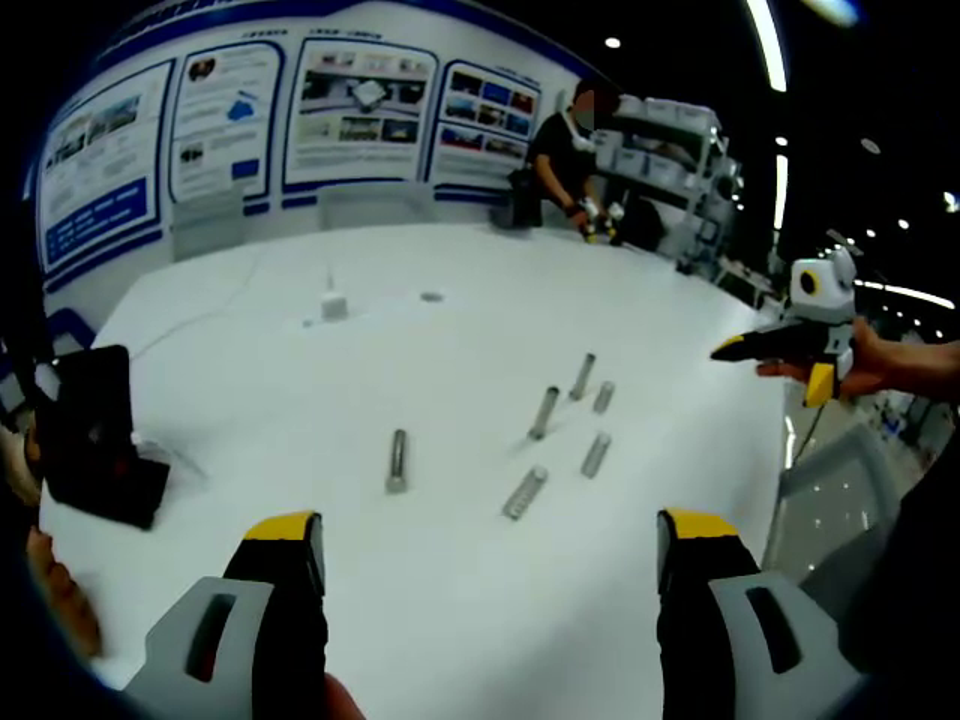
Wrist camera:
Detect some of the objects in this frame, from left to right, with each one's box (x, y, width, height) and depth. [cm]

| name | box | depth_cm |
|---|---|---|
| gray chair | [318, 182, 118, 49] | 96.2 |
| metal bolt | [386, 429, 22, 65] | 22.7 |
| blue white poster | [428, 62, 112, 127] | 191.1 |
| metal bolt | [528, 387, 32, 54] | 29.6 |
| white storage bin | [594, 130, 28, 41] | 212.8 |
| small white box | [615, 147, 33, 31] | 204.7 |
| white storage bin | [646, 154, 40, 35] | 188.1 |

